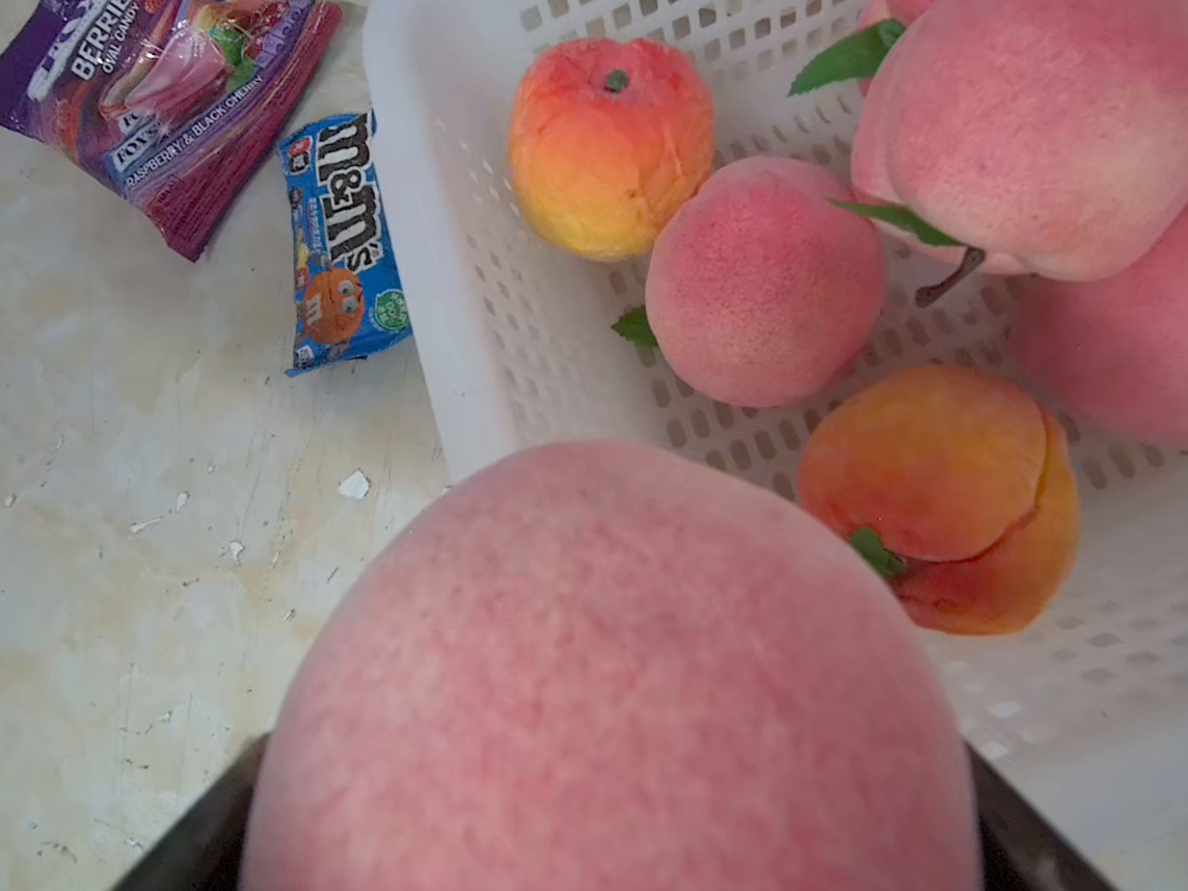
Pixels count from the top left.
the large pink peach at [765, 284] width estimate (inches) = 2.7
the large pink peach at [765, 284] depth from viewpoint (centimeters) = 20.1
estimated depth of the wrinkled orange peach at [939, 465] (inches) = 7.1
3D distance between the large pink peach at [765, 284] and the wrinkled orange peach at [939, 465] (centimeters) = 6.4
